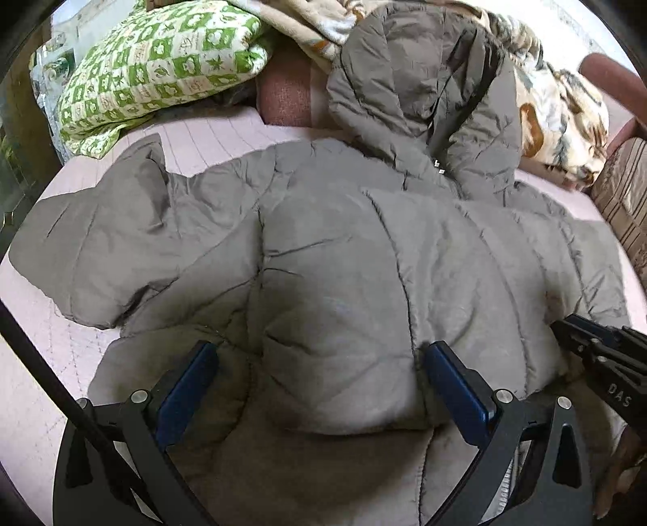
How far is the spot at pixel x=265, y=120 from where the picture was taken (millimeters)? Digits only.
376

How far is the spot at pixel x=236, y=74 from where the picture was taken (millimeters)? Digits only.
246

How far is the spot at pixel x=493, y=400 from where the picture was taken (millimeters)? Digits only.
62

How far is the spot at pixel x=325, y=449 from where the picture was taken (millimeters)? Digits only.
85

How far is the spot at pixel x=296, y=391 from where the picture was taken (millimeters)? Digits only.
90

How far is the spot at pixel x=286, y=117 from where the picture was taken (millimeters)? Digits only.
362

